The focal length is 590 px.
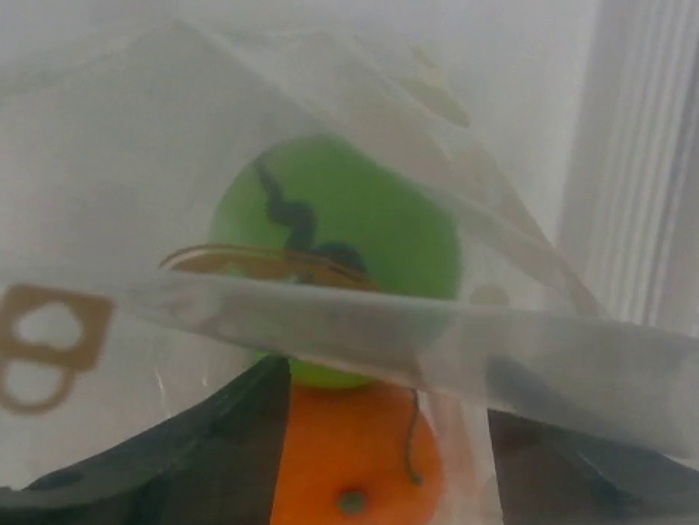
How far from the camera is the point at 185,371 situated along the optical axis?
251mm

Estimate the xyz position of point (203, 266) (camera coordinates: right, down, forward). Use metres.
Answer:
(-0.058, 0.002, 0.239)

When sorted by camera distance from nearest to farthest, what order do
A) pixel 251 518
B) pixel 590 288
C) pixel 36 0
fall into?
pixel 251 518
pixel 36 0
pixel 590 288

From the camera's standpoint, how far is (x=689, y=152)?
0.255 meters

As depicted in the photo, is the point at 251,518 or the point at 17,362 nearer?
the point at 251,518

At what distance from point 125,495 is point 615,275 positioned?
9.59 inches

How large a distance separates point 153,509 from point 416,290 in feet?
0.562

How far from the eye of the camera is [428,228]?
23.5 cm

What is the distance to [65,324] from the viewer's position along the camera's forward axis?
0.243 meters

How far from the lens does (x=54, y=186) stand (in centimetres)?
23.4

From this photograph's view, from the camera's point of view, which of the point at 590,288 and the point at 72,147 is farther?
the point at 590,288

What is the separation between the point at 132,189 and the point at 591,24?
0.674 feet

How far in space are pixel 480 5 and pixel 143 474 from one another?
0.233m

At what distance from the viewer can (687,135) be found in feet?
0.840

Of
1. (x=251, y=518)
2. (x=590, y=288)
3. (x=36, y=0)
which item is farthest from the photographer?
(x=590, y=288)

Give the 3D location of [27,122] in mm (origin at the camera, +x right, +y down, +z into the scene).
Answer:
(-120, -52, 232)

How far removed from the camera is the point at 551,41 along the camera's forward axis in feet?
0.822

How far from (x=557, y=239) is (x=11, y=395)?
0.236m

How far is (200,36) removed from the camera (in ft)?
0.776

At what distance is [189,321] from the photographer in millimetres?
245

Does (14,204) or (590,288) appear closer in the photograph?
(14,204)

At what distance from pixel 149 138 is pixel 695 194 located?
0.769 ft

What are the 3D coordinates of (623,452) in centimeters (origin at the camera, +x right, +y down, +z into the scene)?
(4.0, 2.8, 8.2)
